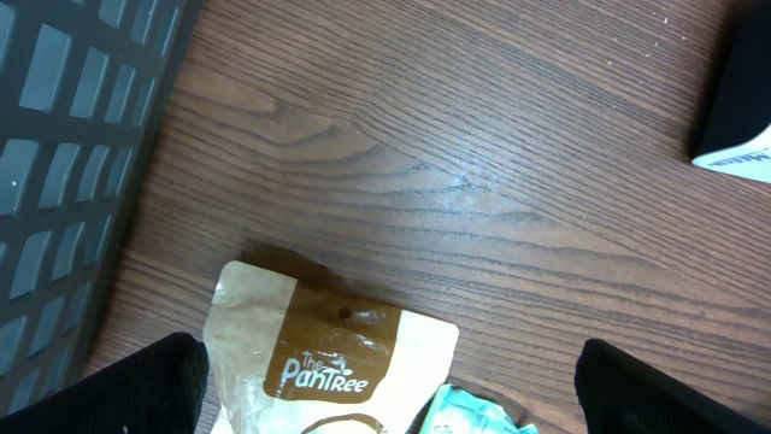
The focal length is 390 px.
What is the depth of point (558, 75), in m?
0.25
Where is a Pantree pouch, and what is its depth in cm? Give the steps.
Position in the image: (330, 361)
Opposite edges: (203, 338), (426, 402)
Size in the image = √((426 − 203)² + (402 − 338)²) = 232 px
Actual size ≈ 14.3 cm
Depth = focal length × actual size / size in the image = 390 × 14.3 / 232 = 24.0 cm
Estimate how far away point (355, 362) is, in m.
0.23
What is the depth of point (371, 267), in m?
0.26
